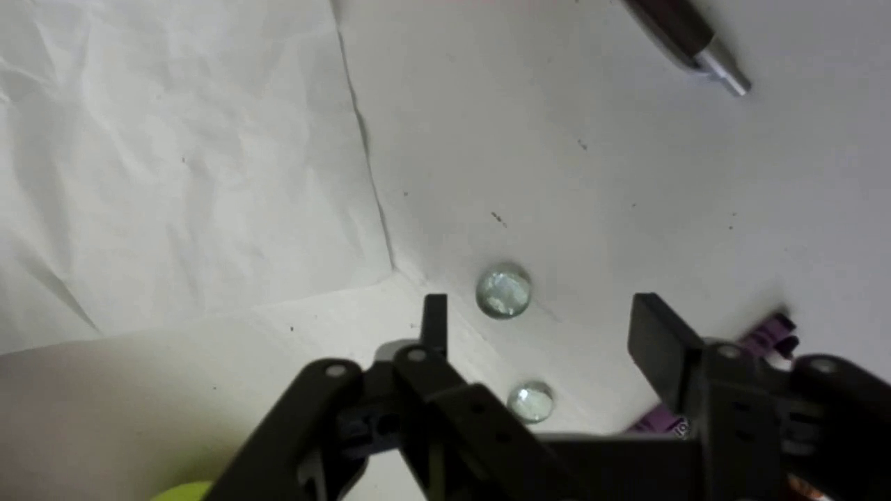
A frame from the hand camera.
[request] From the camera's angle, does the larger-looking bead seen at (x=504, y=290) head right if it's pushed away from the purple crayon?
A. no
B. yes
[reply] A.
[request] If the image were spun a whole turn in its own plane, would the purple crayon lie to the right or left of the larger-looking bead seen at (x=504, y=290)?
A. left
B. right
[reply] B.
